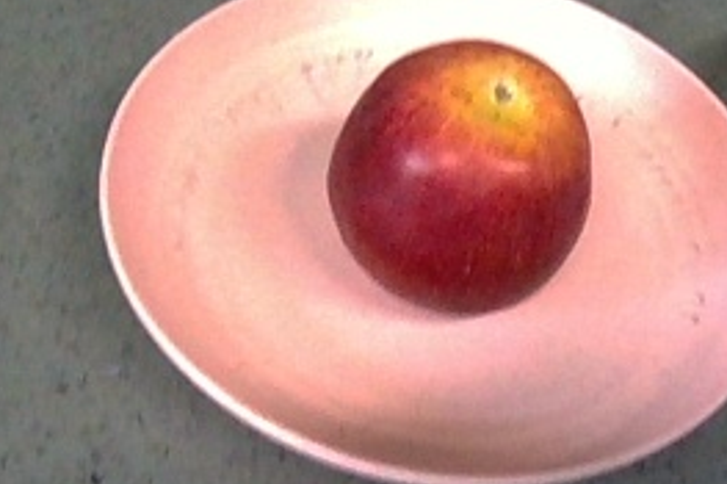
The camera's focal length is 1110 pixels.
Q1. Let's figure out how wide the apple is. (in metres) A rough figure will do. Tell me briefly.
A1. 0.08 metres

